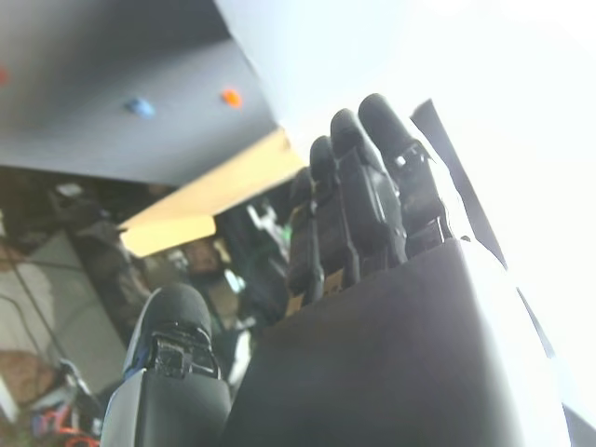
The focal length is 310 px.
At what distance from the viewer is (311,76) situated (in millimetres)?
189

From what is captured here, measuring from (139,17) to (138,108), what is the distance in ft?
0.49

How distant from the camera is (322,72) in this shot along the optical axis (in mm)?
188

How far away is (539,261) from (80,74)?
675mm

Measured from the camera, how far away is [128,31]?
0.28m

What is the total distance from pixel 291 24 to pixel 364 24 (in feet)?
0.14

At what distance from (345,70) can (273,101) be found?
4.8cm

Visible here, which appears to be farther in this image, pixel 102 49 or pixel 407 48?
pixel 102 49

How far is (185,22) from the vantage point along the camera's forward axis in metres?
0.30

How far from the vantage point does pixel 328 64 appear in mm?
188

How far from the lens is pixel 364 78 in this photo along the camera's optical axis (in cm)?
18.7

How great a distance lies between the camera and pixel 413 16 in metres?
0.18

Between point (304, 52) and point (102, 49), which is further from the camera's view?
point (102, 49)

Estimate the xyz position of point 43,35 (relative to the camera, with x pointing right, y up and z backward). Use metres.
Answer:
(-0.226, 0.166, -0.242)

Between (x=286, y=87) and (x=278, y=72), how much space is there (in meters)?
0.01

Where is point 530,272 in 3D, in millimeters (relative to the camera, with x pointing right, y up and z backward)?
(361, -60, -521)

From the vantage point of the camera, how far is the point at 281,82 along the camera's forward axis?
0.19 meters

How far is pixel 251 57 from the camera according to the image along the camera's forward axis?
190 millimetres

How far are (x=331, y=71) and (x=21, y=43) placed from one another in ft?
0.86

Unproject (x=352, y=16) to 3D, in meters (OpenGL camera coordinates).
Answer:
(0.020, 0.134, -0.184)
